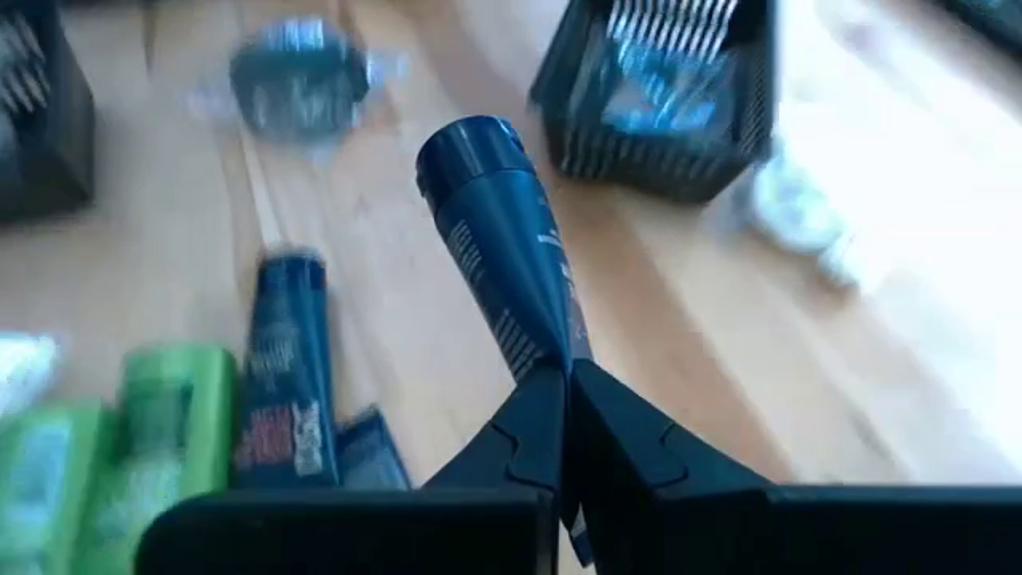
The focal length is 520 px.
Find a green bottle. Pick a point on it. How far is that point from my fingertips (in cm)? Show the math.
Where the fingertips would meet: at (571, 376), depth ≈ 10.9 cm
Green bottle: at (168, 463), depth ≈ 17.5 cm
Ahead = object depth − fingertip depth = 17.5 − 10.9 = 6.6 cm
Right of the fingertips ≈ -13.1 cm
Down from the fingertips ≈ 4.2 cm
Total distance = √(ahead² + right² + down²) = √(6.6² + (-13.1)² + 4.2²) = 15.3 cm
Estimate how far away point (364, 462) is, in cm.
18.9
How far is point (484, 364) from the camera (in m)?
0.225
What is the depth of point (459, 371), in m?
0.223
